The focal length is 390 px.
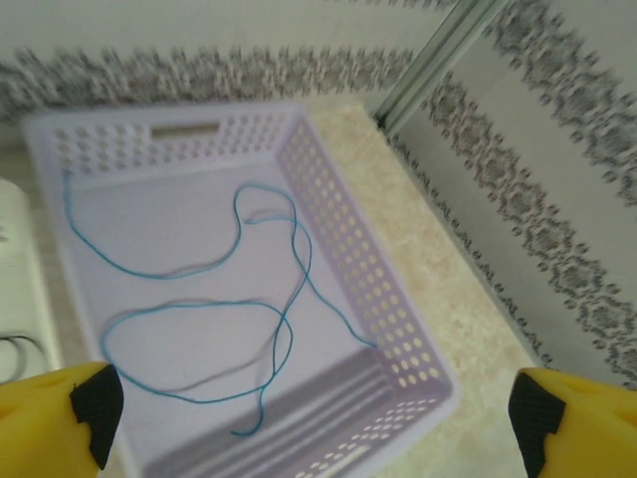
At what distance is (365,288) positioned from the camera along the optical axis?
0.399m

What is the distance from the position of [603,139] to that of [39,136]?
563 millimetres

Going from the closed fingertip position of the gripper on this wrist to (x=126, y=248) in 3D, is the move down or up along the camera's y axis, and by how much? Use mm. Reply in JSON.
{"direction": "up", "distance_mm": 29}

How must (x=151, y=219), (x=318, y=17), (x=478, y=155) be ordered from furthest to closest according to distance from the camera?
(x=478, y=155), (x=318, y=17), (x=151, y=219)

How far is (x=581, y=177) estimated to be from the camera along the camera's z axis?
472 millimetres

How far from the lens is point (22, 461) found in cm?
6.5

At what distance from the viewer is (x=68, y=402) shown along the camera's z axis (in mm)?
76

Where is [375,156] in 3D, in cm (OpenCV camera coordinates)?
(9.2, -12.4, 56.7)

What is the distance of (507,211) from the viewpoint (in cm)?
55.6

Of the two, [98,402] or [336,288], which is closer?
[98,402]

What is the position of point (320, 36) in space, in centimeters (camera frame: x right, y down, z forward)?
(1.0, -22.9, 43.2)

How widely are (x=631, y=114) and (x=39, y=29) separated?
22.08 inches

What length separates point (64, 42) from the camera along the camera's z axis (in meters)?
0.297

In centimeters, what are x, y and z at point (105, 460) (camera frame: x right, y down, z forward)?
(-4.9, 5.1, 9.1)

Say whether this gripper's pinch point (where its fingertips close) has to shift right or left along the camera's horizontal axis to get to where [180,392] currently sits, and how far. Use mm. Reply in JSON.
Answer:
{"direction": "left", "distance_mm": 108}

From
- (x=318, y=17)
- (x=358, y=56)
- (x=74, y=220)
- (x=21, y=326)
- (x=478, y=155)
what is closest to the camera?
(x=21, y=326)

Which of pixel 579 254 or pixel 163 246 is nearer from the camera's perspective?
pixel 163 246

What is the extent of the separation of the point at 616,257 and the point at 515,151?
0.584ft

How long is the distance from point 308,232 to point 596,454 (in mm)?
386

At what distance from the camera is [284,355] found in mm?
371

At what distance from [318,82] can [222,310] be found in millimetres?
317

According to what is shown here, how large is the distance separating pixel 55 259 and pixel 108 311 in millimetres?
61

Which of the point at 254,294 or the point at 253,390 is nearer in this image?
the point at 253,390

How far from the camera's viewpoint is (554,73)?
0.463m

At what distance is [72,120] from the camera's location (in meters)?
0.304

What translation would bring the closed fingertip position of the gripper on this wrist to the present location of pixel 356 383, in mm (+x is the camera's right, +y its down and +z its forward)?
(44, 106, 294)

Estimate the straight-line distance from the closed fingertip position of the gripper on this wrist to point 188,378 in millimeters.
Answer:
268
